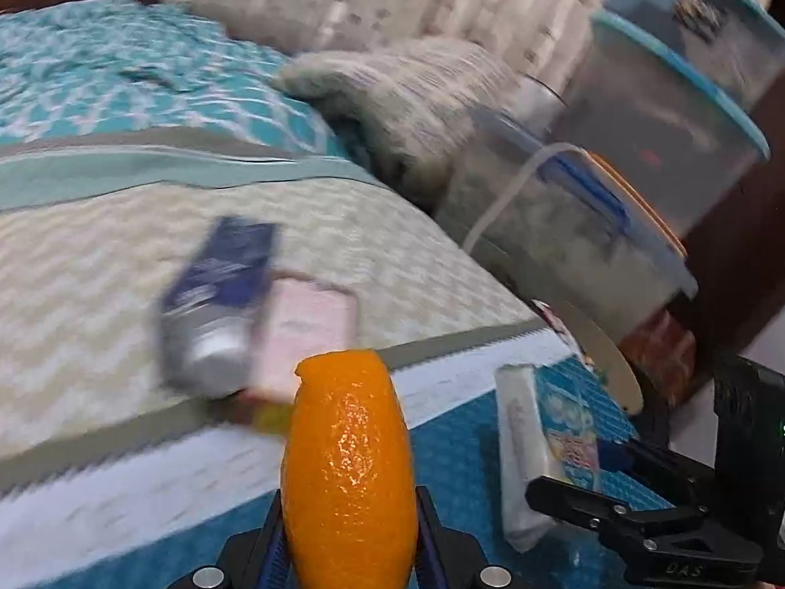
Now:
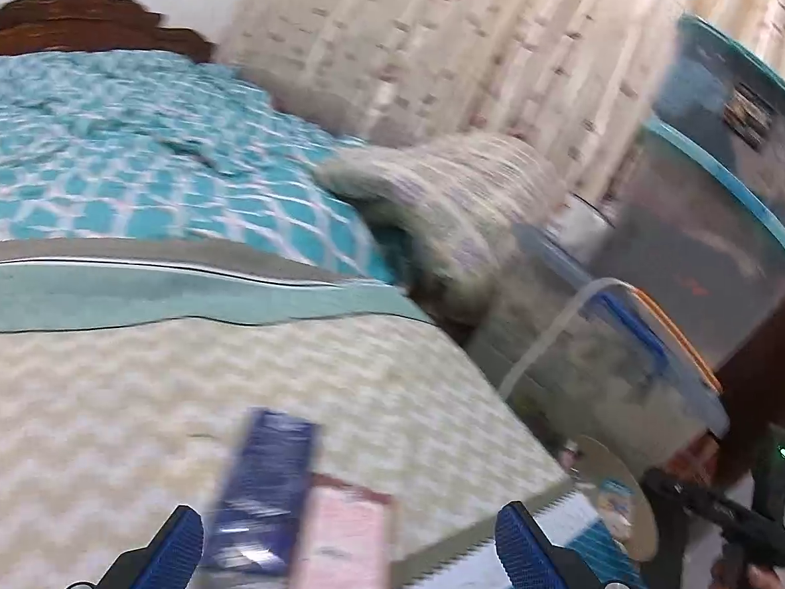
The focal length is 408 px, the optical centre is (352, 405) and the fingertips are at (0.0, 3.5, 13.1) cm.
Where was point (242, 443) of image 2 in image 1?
[205, 249]
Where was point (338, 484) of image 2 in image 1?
[301, 277]
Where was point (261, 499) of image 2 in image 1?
[223, 259]
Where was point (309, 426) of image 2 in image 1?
[270, 225]
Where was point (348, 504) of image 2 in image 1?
[311, 293]
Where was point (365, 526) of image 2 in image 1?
[329, 309]
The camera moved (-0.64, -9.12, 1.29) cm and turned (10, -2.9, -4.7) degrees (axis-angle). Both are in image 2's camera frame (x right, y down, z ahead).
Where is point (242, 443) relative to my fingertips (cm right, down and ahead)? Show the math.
Match in image 1: (205, 249)
Lens distortion: too large to triangulate
Estimated depth ≈ 22.1 cm
Right of the camera ≈ -6.1 cm
Down from the camera ≈ 2.2 cm
Offset = (right, down, depth) - fingertips = (-6.1, 2.2, 22.1) - (0.0, 3.5, 13.1) = (-6.1, -1.3, 9.0) cm
Between the fingers? no
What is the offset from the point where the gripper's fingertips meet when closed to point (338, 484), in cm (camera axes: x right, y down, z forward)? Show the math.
Match in image 1: (301, 277)
Lens distortion: small
With the camera's turn undone = (301, 277) rotated by (-10, 2.9, 4.7) degrees = (331, 349)
Disparity in y = 349 - 484 = -135 px
Pixels from centre = 349 - 405 = -56 px
Depth = (focal length * move down - pixels from centre * move ahead) / disparity = (408 * (-9.12) - (-56) * 1.29) / (-135) = (-3720.96 - (-72.24)) / (-135) = -3648.72 / (-135) = 27.0 cm
Right of the camera = (x - centre x) * depth / focal length = (338 - 352) * 27.0 / 408 = -0.9 cm
Down from the camera = (y - centre y) * depth / focal length = (484 - 405) * 27.0 / 408 = 5.2 cm
Offset = (right, down, depth) - fingertips = (-0.9, 5.2, 27.0) - (0.0, 3.5, 13.1) = (-0.9, 1.7, 13.9) cm
Between the fingers? no
